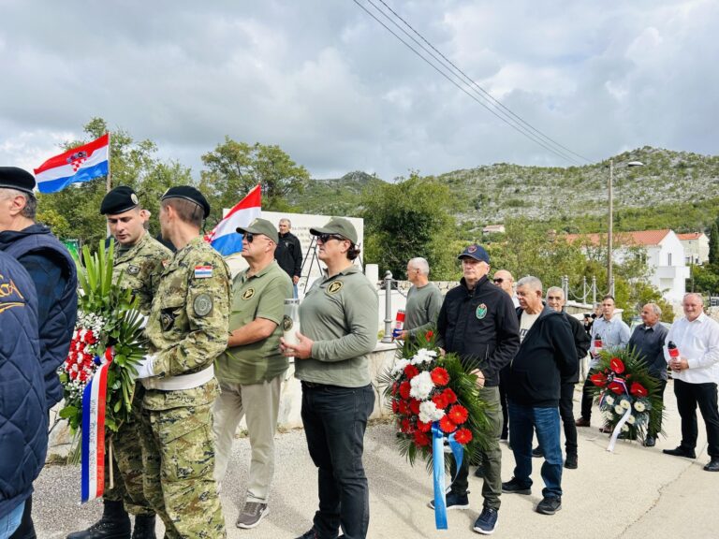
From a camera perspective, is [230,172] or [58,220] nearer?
[58,220]

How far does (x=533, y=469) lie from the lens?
17.1 ft

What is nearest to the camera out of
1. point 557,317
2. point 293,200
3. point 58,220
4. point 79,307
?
point 79,307

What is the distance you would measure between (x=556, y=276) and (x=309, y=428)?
23040 mm

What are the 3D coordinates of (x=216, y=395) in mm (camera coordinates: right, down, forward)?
(-802, 708, 2922)

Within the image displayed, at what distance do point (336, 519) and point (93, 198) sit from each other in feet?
82.0

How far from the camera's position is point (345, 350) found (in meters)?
3.00

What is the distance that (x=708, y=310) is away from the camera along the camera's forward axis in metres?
42.4

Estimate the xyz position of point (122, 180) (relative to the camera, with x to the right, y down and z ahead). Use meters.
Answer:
(-10.90, -4.10, 23.88)

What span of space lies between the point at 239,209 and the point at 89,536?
7.31 meters

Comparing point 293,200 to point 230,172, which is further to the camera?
point 293,200

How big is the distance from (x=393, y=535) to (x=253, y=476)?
1.10 meters

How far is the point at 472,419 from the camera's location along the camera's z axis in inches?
146

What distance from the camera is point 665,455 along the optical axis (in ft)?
19.4

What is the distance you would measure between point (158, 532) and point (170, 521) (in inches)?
42.4

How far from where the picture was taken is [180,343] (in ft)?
8.58

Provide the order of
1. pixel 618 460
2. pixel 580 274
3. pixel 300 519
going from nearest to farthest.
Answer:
pixel 300 519 < pixel 618 460 < pixel 580 274

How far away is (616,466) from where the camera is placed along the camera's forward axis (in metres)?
5.44

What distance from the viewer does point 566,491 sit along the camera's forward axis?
464 cm

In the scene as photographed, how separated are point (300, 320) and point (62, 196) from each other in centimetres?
2627

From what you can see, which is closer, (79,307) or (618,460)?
(79,307)

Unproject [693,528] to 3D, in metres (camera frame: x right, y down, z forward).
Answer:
(2.52, 1.96, 3.93)

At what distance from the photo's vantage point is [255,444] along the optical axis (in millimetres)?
3846
